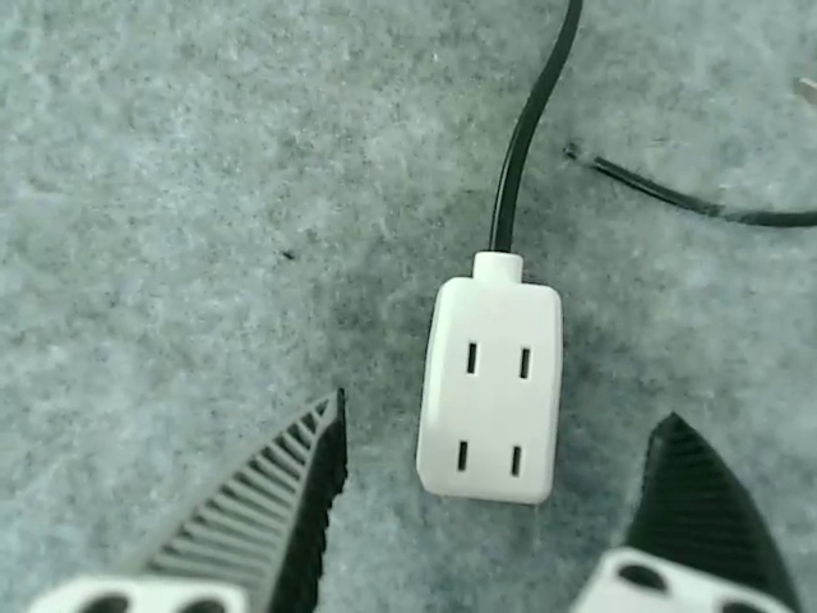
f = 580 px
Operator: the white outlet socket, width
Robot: 0.029 metres
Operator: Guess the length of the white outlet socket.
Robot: 0.053 metres
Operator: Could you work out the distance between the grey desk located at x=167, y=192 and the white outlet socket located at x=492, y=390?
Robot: 0.097 metres
